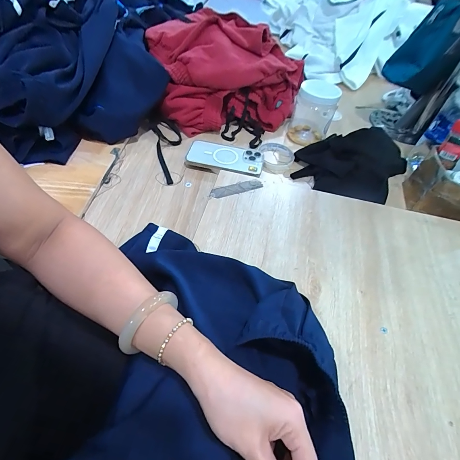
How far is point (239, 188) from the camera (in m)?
0.495
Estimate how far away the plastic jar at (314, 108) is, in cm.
66.2
